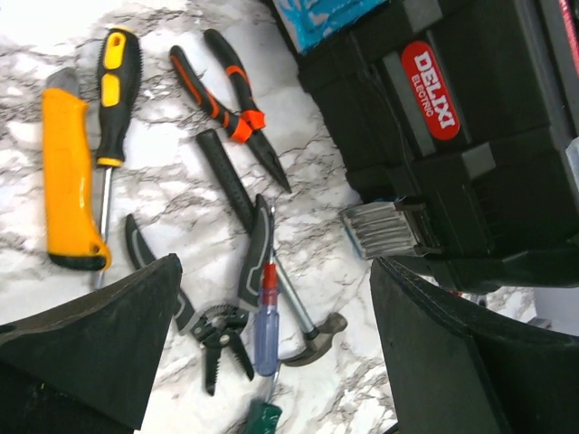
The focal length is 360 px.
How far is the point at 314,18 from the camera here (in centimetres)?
26.3

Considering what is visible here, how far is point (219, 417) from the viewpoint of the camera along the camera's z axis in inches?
12.09

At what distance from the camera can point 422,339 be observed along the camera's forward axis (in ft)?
0.303

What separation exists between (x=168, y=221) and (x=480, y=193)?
0.855 feet

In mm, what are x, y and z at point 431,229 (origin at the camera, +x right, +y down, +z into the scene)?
(133, 7, 335)

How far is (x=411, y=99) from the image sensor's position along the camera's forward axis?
11.17 inches

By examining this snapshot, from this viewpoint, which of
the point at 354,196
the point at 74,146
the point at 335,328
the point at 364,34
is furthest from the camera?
the point at 354,196

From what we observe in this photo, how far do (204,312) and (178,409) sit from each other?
8.0cm

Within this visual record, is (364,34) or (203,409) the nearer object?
(364,34)

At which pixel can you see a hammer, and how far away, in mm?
(317, 328), 357 mm

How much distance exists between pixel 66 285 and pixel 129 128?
0.126 metres

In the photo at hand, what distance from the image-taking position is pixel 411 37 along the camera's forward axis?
9.81 inches

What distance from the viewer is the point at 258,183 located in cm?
34.3

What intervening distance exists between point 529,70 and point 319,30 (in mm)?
146

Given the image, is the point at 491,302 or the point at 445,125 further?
the point at 491,302

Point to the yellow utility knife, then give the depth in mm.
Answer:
[65, 182], 235 mm

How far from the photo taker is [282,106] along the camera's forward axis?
0.364 meters

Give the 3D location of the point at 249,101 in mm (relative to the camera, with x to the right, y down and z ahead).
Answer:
(-39, -110, 324)

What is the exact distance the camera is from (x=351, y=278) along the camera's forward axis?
1.328ft
